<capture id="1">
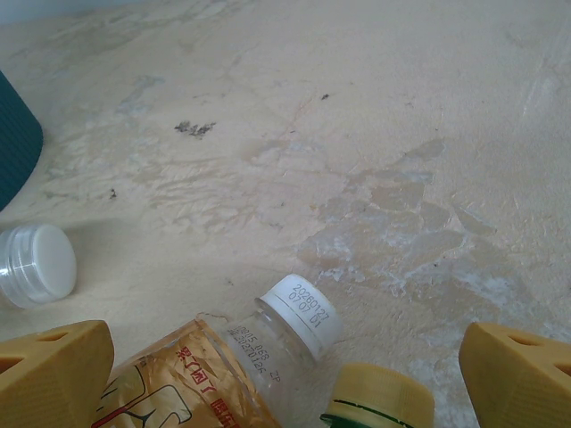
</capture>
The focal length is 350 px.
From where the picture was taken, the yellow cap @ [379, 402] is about 0.097m away.
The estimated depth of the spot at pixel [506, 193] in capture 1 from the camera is 0.185m.
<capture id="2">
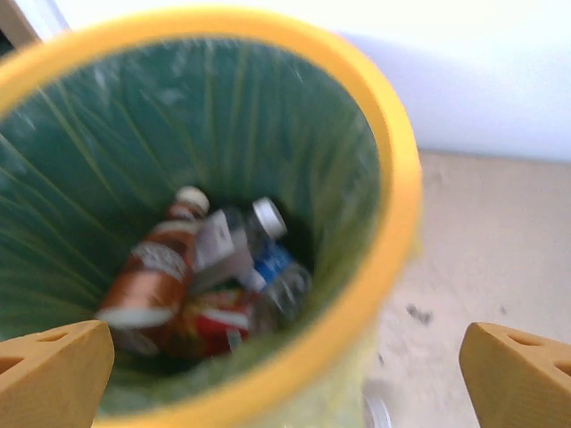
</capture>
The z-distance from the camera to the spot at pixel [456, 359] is 0.397m.
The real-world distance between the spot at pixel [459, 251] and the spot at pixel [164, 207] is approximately 0.379m.
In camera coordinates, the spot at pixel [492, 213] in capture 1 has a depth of 0.179m.
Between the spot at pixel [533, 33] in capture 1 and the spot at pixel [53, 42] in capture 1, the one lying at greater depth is the spot at pixel [53, 42] in capture 1.
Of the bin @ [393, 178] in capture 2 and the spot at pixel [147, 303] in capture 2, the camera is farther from the spot at pixel [147, 303] in capture 2.
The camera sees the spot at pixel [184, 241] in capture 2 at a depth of 0.333m.
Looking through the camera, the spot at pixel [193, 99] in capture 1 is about 0.285m away.
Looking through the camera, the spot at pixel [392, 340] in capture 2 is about 0.412m away.
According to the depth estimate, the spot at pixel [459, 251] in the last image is 0.469m from the camera.
